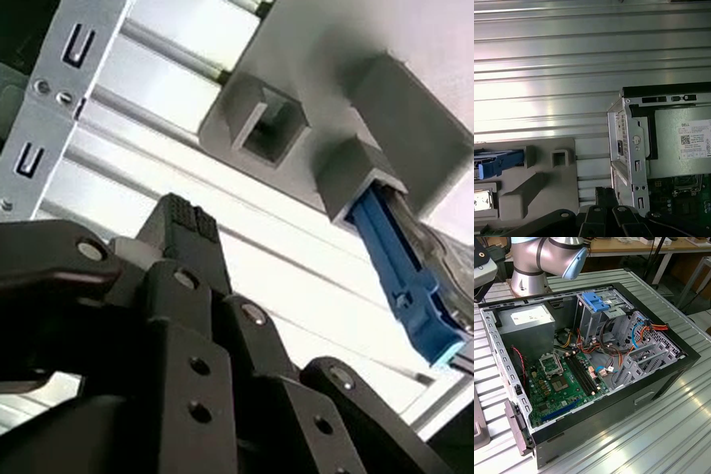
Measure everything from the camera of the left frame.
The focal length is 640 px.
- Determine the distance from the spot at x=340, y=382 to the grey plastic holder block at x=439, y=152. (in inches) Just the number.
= 5.9
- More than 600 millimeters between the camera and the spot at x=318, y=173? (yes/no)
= no
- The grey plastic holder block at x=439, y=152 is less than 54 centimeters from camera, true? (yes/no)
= yes
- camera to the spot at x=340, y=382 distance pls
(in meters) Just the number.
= 0.122
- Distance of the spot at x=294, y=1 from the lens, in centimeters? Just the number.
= 33.2
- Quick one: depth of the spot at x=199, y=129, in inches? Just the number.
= 14.4
